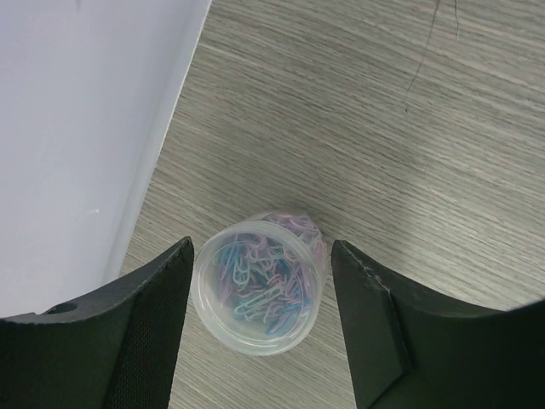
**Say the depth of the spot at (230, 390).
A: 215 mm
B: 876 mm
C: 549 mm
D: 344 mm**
A

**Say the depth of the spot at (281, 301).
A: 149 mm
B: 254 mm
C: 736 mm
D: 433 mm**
A

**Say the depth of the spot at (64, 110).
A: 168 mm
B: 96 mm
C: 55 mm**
A

